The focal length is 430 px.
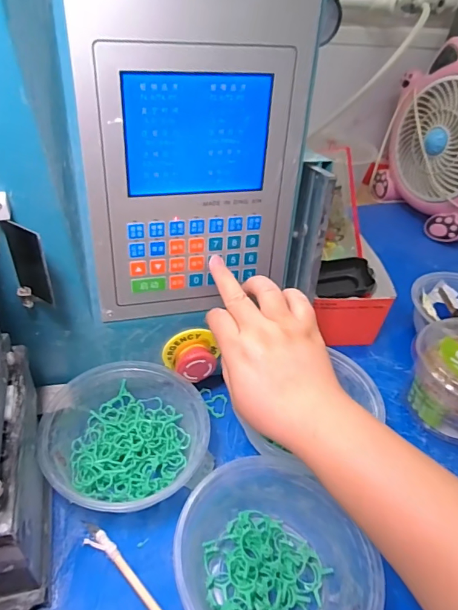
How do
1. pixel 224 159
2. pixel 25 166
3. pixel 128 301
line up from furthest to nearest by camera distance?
pixel 128 301
pixel 224 159
pixel 25 166

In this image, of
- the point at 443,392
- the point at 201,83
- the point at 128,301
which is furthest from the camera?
the point at 443,392

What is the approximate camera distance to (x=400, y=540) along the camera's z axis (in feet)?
0.812

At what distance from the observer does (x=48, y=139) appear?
258 millimetres

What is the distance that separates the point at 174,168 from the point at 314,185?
0.413 feet

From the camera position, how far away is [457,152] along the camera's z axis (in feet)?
2.208

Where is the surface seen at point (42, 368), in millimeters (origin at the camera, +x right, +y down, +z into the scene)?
(-167, 57, 372)

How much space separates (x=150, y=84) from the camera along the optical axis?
0.919 feet

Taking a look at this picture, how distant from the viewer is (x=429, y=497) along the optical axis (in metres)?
0.248

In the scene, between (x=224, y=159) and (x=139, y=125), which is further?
(x=224, y=159)

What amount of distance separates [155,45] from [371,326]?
37.1 centimetres

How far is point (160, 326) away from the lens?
382 millimetres

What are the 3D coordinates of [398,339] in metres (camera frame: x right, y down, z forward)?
(0.208, 0.043, 0.542)

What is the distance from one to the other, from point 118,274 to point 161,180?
82mm

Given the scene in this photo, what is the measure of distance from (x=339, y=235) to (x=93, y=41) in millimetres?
418

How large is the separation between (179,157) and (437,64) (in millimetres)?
595

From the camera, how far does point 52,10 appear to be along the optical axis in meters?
0.242

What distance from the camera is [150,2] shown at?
256 millimetres

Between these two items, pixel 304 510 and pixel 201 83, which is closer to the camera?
pixel 201 83

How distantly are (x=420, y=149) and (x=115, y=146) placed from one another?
604 millimetres

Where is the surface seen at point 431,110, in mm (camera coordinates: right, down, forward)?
(320, -309, 700)

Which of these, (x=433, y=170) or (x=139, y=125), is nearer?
(x=139, y=125)

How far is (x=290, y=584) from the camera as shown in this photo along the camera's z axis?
311 mm
